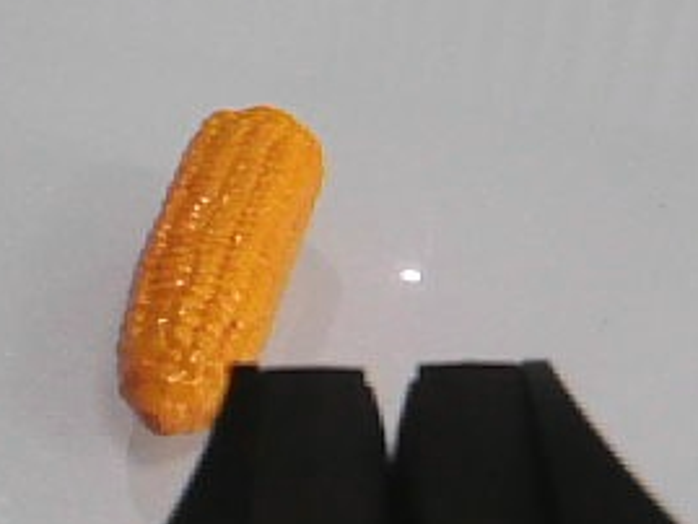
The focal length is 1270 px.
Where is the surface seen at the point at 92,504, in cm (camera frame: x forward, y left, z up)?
(33.6, 6.5, -6.1)

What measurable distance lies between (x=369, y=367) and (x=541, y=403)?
0.282m

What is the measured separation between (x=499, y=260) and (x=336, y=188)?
0.068 meters

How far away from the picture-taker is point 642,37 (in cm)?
62.5

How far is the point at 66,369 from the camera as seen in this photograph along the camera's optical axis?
37.4 centimetres

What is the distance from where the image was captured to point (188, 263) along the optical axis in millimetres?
361

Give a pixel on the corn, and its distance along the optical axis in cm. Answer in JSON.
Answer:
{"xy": [216, 265], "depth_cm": 36.0}

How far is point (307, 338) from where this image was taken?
0.400 m

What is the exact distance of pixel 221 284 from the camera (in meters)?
0.357

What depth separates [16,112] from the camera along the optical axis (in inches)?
19.05

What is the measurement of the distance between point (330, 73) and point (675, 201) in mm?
154

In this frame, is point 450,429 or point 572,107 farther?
point 572,107

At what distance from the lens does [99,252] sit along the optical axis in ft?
1.380

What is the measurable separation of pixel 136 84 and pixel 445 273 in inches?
6.34

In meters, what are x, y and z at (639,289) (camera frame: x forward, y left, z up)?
(0.446, -0.101, -0.009)

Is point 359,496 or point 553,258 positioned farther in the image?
point 553,258

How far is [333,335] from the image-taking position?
15.85 inches
